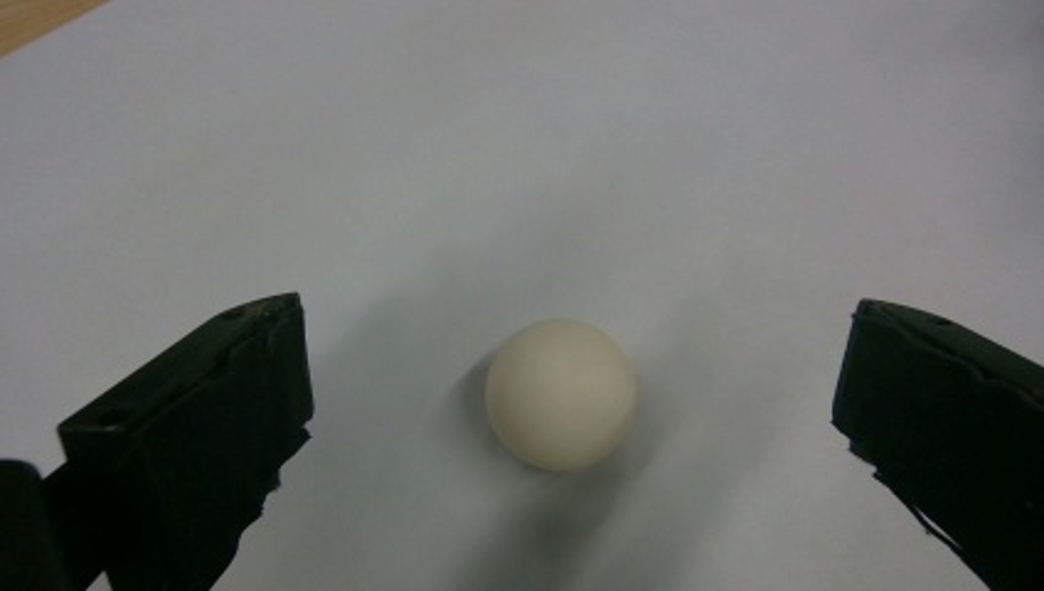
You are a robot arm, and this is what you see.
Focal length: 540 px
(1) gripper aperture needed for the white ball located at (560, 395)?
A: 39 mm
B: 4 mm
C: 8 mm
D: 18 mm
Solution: A
